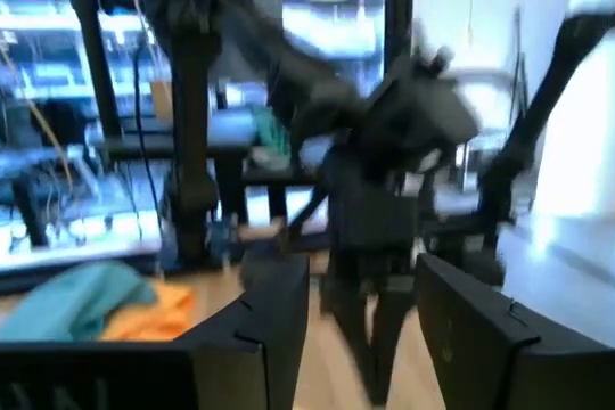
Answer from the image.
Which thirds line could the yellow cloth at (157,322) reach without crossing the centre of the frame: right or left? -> left
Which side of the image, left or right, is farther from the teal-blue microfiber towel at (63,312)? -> right
